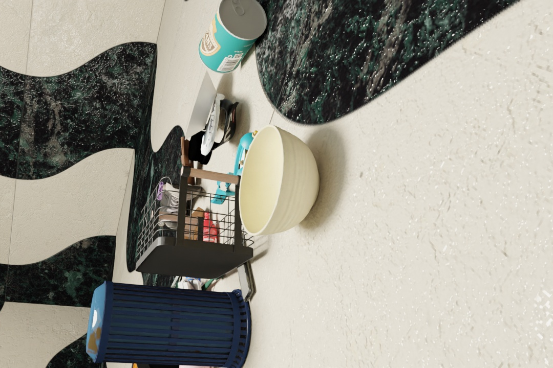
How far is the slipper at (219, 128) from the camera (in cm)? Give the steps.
Edge pixels: (221, 94), (205, 156)
Real span parallel to the image plane ~ 13.9 cm
Apparent span = sqrt((221 - 205)**2 + (156 - 94)**2) = 64 px
Focal length ~ 470 px
Distance from the camera = focal length * real span / apparent span = 470 * 13.9 / 64 = 102.1 cm
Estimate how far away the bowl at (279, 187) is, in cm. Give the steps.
Edge pixels: (273, 125), (273, 234)
Real span parallel to the image plane ~ 14.8 cm
Apparent span = 234 - 125 = 109 px
Distance from the camera = focal length * real span / apparent span = 470 * 14.8 / 109 = 63.8 cm
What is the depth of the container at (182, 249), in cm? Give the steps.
Edge pixels: (137, 271), (241, 222)
Real span parallel to the image plane ~ 20.5 cm
Apparent span = sqrt((241 - 137)**2 + (271 - 222)**2) = 115 px
Distance from the camera = focal length * real span / apparent span = 470 * 20.5 / 115 = 83.8 cm
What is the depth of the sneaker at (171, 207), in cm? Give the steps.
Edge pixels: (156, 193), (204, 193)
Real span parallel to the image plane ~ 12.6 cm
Apparent span = 204 - 156 = 48 px
Distance from the camera = focal length * real span / apparent span = 470 * 12.6 / 48 = 123.4 cm
